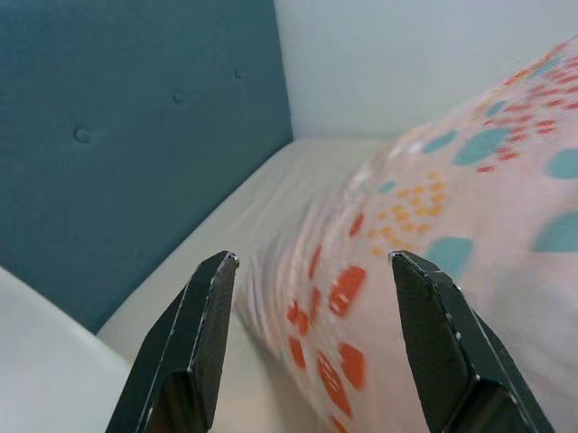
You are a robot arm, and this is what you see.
- Find the difference in distance from the camera, the spot at pixel column 355, row 43 versus the spot at pixel column 330, row 234. I need it in cm. Just the number.
= 51.8
- What's the depth of the spot at pixel column 41, row 140 in this frame in cm? Just the number.
= 49.0
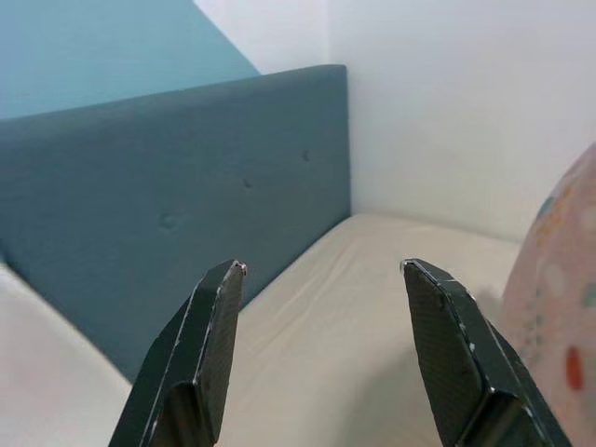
- What's the depth of the spot at pixel column 163, row 224 in this frame in cm? Just the number.
= 61.2
